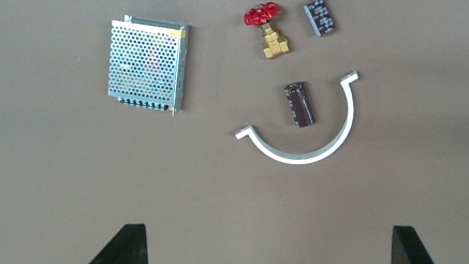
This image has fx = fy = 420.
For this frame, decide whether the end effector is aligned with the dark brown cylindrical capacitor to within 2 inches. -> Yes
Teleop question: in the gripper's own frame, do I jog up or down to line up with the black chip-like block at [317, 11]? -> up
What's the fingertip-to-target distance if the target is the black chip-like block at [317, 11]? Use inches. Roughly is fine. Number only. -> 17
